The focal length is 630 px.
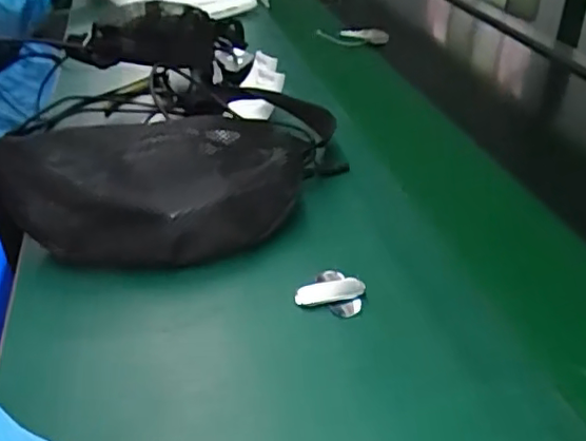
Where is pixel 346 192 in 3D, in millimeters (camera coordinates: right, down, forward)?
(59, -31, 692)

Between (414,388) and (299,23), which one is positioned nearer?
(414,388)

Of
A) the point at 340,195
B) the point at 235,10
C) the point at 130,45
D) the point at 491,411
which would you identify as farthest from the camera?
the point at 235,10

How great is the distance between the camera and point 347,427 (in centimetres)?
44.0

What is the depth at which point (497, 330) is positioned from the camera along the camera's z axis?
50.1 centimetres

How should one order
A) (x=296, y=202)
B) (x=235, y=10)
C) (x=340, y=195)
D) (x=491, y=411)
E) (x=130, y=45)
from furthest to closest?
(x=235, y=10) > (x=130, y=45) > (x=340, y=195) > (x=296, y=202) > (x=491, y=411)

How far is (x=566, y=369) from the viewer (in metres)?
0.468

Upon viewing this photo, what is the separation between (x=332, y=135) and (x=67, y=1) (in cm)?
87.0

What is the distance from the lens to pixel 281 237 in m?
0.592

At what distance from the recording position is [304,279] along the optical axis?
1.799 ft

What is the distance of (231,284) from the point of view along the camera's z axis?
55.4 cm

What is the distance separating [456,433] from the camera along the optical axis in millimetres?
429

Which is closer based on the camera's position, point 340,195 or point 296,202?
point 296,202

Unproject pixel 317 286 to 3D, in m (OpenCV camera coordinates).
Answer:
(0.021, 0.056, 0.536)

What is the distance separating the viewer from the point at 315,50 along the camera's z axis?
1087 millimetres

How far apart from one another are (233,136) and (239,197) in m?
0.099

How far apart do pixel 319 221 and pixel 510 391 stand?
0.252 meters

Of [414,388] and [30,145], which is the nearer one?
[414,388]

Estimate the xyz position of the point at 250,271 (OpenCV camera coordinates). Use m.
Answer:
(-0.038, 0.046, 0.563)

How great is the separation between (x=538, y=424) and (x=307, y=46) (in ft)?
2.614

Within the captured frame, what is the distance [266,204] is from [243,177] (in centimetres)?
3.3

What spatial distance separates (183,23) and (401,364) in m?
0.615

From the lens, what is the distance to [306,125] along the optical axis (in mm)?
772
